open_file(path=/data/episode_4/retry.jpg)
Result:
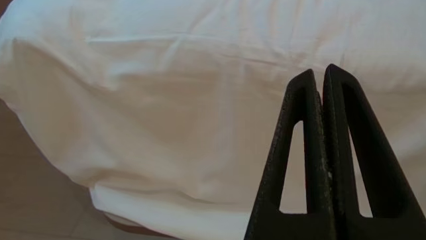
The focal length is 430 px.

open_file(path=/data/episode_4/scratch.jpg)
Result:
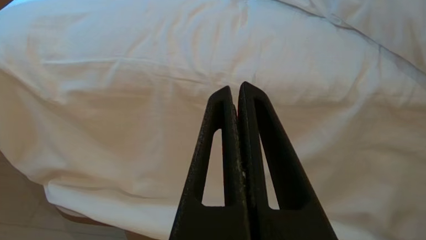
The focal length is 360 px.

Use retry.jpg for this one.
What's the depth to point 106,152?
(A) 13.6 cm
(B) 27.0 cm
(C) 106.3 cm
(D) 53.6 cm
D

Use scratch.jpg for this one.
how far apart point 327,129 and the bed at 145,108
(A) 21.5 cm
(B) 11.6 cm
A

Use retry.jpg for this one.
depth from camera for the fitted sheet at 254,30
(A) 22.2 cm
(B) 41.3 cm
B

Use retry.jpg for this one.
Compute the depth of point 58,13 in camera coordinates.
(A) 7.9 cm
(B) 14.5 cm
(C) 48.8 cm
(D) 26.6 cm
C

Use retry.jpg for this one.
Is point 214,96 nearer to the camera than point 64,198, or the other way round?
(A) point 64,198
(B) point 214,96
B

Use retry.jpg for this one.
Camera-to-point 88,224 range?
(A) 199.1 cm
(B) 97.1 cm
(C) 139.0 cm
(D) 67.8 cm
B

